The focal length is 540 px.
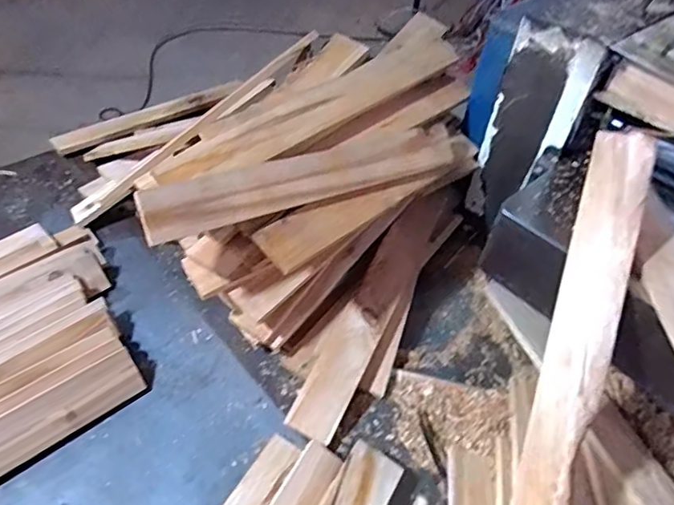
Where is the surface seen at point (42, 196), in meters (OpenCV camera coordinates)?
(-0.595, -0.113, 1.064)

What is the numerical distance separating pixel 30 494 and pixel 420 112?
0.768 m

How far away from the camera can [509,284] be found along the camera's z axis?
763mm

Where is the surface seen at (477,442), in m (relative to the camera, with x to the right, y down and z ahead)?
(0.190, 0.259, 0.766)

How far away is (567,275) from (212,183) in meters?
0.450

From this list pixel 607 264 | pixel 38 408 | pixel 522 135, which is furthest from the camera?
pixel 522 135

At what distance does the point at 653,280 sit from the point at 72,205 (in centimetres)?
97.4

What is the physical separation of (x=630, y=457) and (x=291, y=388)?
0.463 meters

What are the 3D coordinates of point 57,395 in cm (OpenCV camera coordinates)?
(-38.0, 19.4, 73.1)

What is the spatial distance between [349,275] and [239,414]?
0.882ft

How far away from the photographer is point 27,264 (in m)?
0.869

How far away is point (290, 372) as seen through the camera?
0.825 meters

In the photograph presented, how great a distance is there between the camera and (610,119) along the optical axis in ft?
2.525

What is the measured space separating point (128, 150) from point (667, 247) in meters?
0.976

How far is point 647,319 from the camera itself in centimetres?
66.1

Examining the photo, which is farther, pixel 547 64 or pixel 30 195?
pixel 30 195

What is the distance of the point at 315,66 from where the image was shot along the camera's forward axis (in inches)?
35.47

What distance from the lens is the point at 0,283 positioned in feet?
2.742

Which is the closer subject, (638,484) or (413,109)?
(638,484)

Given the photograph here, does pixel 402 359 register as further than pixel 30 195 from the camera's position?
No

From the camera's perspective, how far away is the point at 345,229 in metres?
0.748

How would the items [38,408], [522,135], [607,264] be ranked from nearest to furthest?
[607,264]
[38,408]
[522,135]

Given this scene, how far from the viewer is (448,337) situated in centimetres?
89.7
